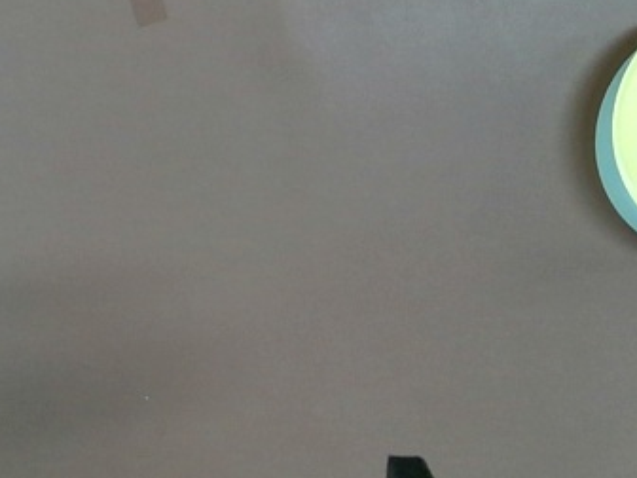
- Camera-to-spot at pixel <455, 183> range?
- 22.7in
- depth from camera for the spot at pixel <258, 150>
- 21.9in
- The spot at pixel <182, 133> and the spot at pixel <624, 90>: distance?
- 13.0in
